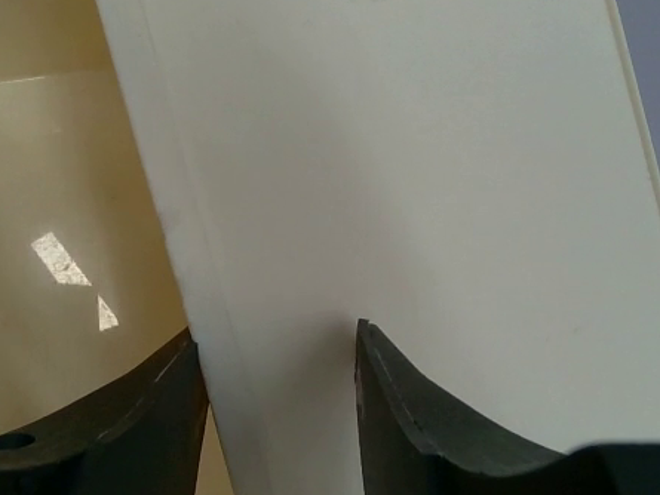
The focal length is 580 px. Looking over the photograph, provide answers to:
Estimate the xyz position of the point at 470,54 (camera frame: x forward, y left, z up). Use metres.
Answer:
(0.172, -0.041, 0.056)

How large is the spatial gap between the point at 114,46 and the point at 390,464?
105 mm

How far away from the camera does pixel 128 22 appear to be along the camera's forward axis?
0.129m

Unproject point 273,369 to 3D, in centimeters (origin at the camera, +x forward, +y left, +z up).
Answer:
(13.5, 1.3, -2.9)

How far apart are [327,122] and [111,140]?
10.1 cm

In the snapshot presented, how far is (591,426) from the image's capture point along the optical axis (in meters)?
0.177

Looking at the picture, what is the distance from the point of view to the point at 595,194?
18.7 centimetres

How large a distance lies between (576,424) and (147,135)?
0.480ft

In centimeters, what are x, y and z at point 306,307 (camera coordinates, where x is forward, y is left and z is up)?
(14.1, 0.6, -1.5)

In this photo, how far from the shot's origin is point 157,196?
0.127m

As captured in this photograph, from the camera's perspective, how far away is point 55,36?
0.603ft

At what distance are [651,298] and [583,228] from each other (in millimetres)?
36

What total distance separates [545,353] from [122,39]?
5.56 inches

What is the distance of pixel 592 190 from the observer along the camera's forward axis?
0.187 metres

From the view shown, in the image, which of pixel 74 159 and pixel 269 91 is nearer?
pixel 269 91

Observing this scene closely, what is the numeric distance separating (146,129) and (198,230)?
25 millimetres

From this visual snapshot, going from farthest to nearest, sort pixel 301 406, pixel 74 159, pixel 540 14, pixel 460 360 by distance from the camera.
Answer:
pixel 74 159 > pixel 540 14 > pixel 460 360 > pixel 301 406

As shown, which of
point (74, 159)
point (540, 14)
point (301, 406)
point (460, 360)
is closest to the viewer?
point (301, 406)

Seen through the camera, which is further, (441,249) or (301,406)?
(441,249)

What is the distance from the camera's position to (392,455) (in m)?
0.074

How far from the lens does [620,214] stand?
19.0 cm

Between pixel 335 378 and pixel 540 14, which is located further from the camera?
pixel 540 14

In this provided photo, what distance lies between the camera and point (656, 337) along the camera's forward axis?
0.630ft
